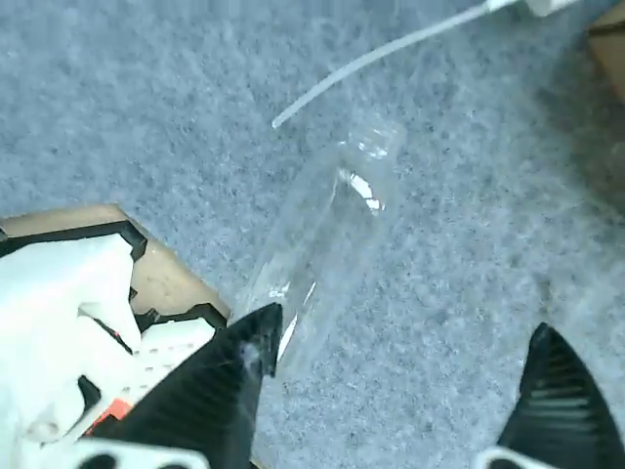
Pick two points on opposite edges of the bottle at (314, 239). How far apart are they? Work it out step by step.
True size ≈ 4.6 cm
Edge pixels: (277, 221), (367, 266)
Apparent size = √((367 - 277)² + (266 - 221)²) = 101 px
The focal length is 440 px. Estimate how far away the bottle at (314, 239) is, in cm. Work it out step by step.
Distance from the camera = focal length × true size / apparent size = 440 × 4.6 / 101 = 20.0 cm
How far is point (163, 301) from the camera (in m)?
0.216
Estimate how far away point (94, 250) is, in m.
0.171
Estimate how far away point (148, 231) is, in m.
0.202
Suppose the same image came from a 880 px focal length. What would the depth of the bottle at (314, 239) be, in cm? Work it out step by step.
Distance from the camera = focal length × true size / apparent size = 880 × 4.6 / 101 = 40.1 cm
